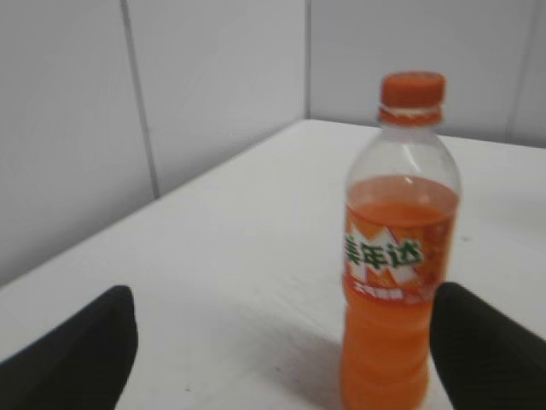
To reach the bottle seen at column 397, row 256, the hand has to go right.
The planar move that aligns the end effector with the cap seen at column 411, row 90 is 6 cm right and 5 cm up.
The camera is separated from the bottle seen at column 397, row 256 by 22 cm.
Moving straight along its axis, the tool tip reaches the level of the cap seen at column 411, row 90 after 10 cm.
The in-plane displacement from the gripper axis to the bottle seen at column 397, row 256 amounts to 6 cm right and 3 cm down.
